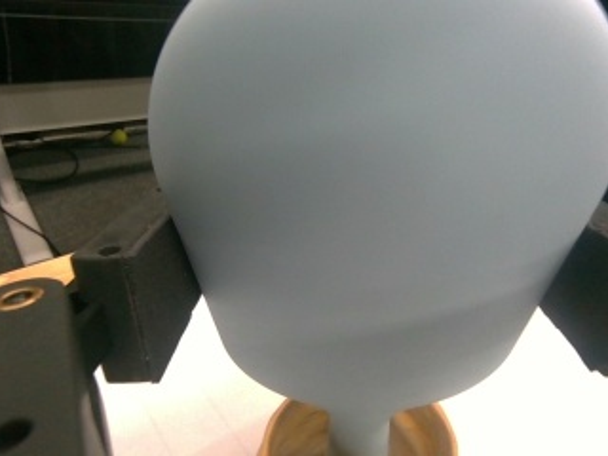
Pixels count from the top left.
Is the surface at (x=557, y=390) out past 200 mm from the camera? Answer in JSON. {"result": true}
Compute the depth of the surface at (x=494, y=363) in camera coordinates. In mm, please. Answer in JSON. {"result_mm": 89}
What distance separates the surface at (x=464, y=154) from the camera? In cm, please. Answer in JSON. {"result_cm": 5.9}
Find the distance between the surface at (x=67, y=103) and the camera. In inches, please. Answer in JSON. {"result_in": 54.9}
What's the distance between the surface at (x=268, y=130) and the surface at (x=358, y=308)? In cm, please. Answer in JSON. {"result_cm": 3.5}
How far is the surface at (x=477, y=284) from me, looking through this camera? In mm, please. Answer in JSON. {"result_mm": 70}
